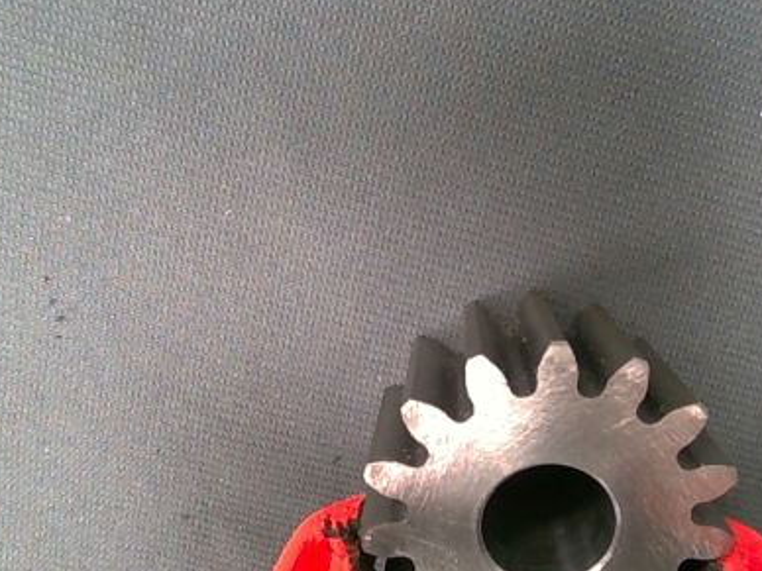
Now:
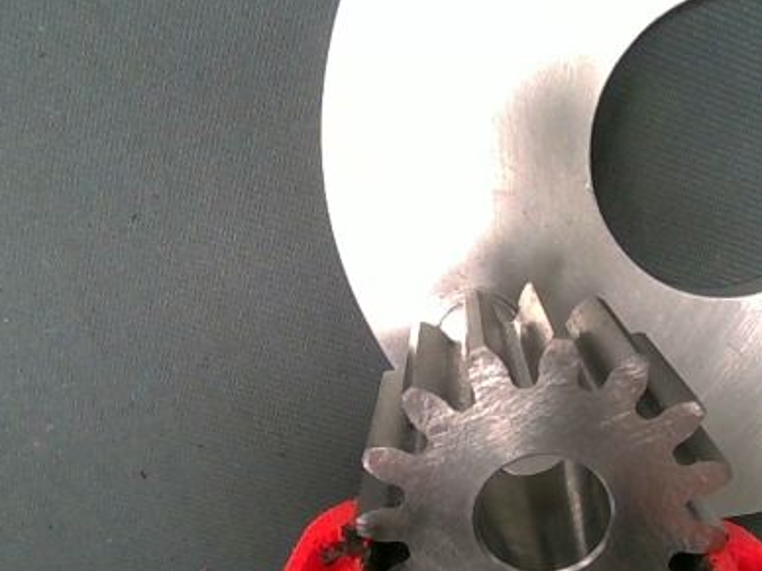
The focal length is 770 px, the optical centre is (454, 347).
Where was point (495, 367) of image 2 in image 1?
moved
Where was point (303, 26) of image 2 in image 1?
out of view
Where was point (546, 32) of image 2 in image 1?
out of view
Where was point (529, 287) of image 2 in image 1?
moved
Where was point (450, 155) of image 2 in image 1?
out of view
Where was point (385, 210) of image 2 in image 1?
out of view
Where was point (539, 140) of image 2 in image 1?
out of view
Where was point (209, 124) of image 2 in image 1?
out of view
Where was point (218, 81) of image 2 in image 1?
out of view
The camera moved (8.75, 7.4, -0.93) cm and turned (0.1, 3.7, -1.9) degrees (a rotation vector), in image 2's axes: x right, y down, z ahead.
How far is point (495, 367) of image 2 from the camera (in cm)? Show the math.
Same point in image 1: it moved, so can't triangulate
Estimated depth ≈ 7.9 cm
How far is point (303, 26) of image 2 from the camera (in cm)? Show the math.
Same point in image 1: out of view, so can't triangulate
Estimated depth ≈ 12.7 cm
